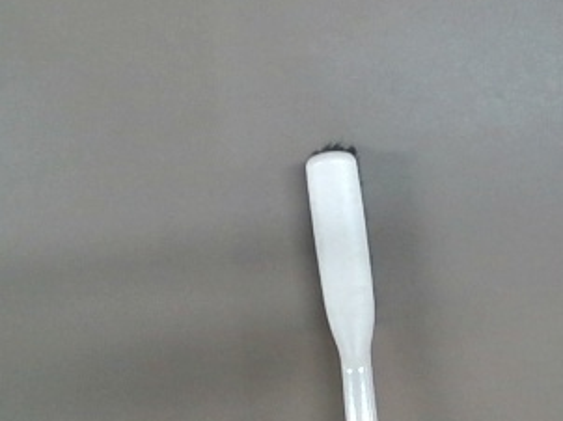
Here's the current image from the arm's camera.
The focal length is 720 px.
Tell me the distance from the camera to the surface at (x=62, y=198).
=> That's 61.5 centimetres.
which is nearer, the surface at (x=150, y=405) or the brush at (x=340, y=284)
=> the brush at (x=340, y=284)
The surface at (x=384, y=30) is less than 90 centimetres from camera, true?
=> Yes.
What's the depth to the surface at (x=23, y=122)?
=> About 61.4 centimetres.
